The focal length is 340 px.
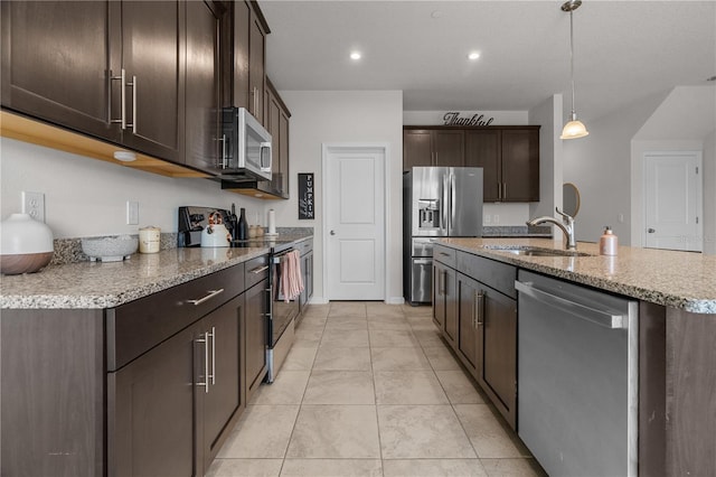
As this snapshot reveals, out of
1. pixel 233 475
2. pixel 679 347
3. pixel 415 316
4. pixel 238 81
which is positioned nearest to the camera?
pixel 679 347

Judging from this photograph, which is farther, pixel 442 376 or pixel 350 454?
pixel 442 376

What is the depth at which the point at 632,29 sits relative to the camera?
3.08 meters

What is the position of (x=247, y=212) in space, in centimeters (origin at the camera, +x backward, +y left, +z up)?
(-377, 122, 29)

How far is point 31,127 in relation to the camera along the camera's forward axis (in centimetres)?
99

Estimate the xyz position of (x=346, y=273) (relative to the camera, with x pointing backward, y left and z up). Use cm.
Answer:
(-453, 16, -47)

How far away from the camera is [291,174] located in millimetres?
4395

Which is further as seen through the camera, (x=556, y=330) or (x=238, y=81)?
(x=238, y=81)

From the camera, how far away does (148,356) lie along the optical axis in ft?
2.89

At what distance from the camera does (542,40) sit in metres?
3.24

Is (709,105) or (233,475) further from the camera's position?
(709,105)

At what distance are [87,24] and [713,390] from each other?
1919 millimetres

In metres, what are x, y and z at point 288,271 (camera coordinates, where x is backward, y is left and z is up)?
(-2.55, 0.52, -0.25)

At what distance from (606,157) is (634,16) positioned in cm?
343

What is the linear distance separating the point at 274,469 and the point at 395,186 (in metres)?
3.51

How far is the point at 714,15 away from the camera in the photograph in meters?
2.88

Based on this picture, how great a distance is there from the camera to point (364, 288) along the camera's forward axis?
14.8ft

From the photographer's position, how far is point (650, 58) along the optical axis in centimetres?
365

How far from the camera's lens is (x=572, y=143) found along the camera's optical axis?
6469 mm

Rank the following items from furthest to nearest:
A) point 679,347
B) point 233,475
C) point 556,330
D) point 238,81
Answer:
point 238,81 → point 233,475 → point 556,330 → point 679,347

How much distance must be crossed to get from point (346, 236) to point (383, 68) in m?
2.05

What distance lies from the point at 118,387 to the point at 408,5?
308cm

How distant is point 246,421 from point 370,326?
1816mm
